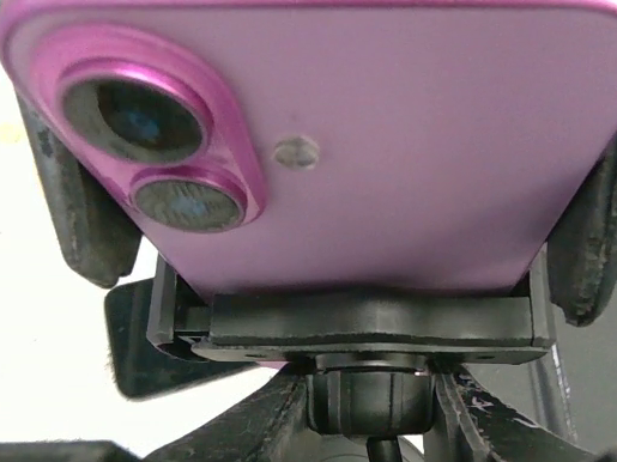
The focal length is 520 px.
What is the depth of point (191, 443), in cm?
7.8
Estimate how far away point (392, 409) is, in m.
0.111
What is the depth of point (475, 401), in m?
0.098
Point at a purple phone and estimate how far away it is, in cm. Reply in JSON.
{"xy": [333, 144], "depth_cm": 6.7}
